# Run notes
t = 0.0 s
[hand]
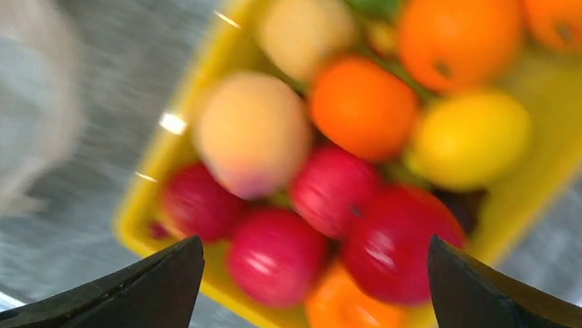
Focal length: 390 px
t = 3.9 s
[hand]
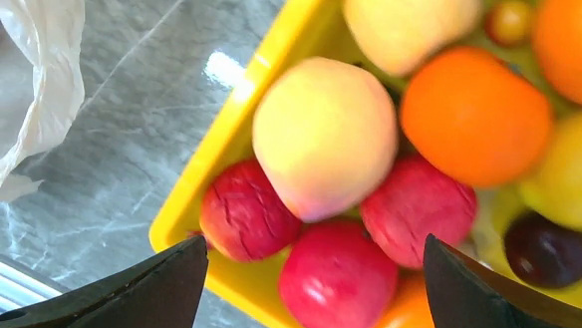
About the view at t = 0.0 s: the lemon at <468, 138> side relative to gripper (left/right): right
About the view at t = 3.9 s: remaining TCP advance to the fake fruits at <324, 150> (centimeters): 5
